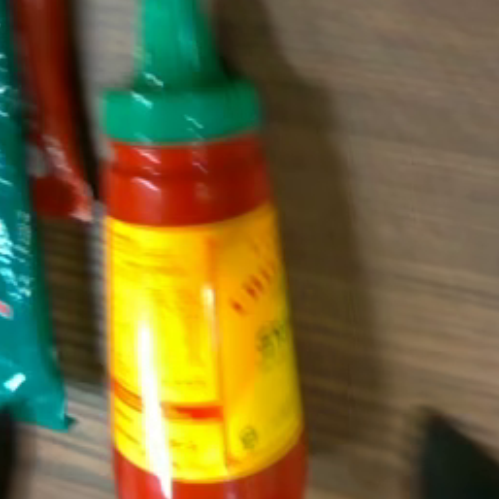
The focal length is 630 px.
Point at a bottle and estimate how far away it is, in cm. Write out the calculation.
Position in the image: (208, 433)
Edge pixels: (105, 259), (278, 253)
Span in pixels = √((278 - 105)² + (259 - 253)²) = 173 px
Real span ≈ 4.4 cm
Depth = focal length · real span / span in pixels = 630 · 4.4 / 173 = 16.0 cm
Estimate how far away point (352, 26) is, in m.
0.163
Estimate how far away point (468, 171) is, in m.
0.169
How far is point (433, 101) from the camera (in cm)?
16.5
